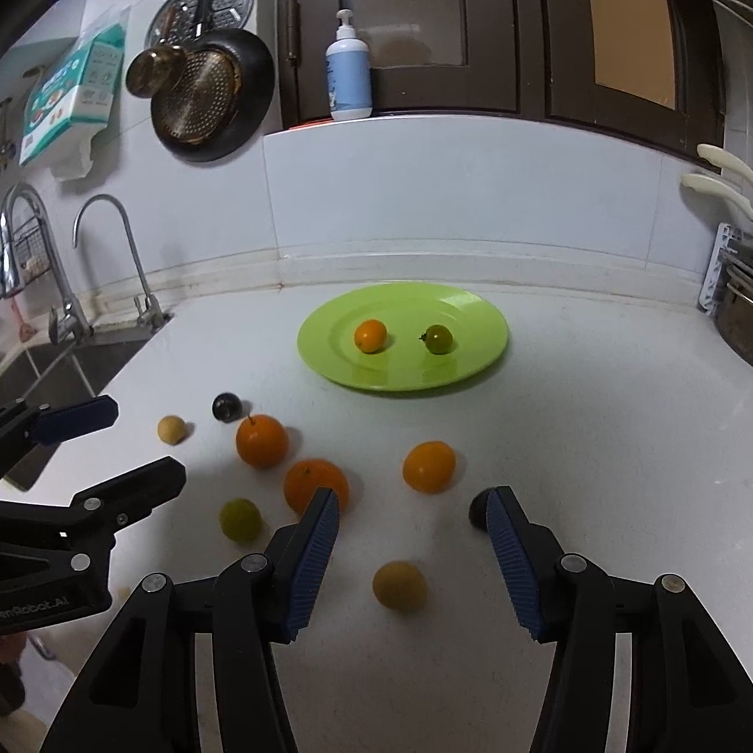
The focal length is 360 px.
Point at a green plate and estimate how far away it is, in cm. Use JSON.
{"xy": [406, 307], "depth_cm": 42.3}
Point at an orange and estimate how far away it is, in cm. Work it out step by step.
Pixel: (428, 466)
Opposite edges: (419, 491), (438, 441)
Span in pixels = √((438 - 419)² + (491 - 441)²) = 53 px
Physical span ≈ 3.4 cm
Depth = focal length · physical span / span in pixels = 360 · 3.4 / 53 = 23.1 cm
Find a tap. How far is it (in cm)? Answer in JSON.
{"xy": [152, 317], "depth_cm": 46.2}
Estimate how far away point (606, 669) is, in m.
0.042
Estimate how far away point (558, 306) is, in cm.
44.0
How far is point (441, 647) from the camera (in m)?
0.153
